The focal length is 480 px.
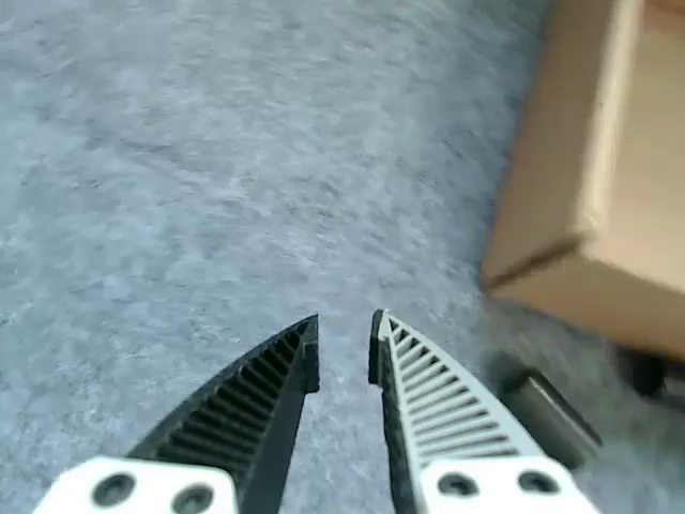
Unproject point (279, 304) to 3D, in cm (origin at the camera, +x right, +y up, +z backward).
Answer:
(-2.3, -1.8, -17.9)

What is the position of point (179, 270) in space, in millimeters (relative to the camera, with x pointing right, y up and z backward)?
(-60, -5, -179)

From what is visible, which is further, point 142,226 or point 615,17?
point 142,226

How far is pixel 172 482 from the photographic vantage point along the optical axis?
72 mm

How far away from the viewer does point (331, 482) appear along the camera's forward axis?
0.538 ft

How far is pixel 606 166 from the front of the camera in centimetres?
13.4

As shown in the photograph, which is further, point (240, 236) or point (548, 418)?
point (240, 236)

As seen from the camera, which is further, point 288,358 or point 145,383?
point 145,383

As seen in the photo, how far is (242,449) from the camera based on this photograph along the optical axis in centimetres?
8.5

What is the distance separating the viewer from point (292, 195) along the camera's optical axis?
0.633ft

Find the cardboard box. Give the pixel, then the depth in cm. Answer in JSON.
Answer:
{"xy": [599, 182], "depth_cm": 13.2}

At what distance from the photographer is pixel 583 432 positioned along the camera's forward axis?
0.17 m

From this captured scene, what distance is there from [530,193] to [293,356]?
10.7cm

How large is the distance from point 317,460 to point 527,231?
10.5 centimetres

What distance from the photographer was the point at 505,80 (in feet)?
0.73

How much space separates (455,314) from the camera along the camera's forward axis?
0.19 m

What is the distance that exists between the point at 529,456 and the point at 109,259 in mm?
154
